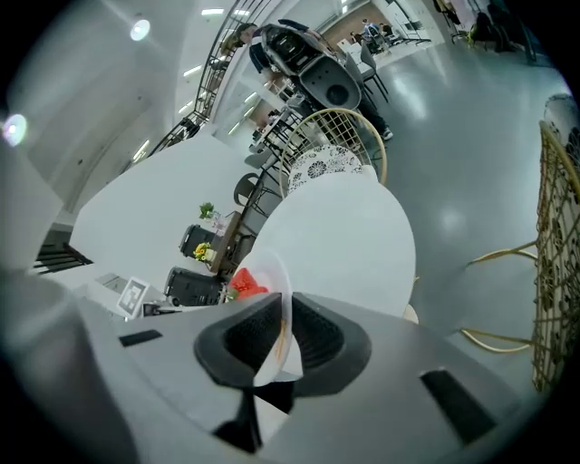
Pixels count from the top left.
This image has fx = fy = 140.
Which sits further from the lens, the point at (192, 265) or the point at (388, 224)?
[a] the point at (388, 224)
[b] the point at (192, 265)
b
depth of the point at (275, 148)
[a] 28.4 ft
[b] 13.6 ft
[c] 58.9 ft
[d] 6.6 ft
d
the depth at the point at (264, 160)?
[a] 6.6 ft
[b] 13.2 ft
a
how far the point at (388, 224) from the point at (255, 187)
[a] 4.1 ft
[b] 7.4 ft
b
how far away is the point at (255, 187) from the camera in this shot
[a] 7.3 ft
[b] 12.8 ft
a
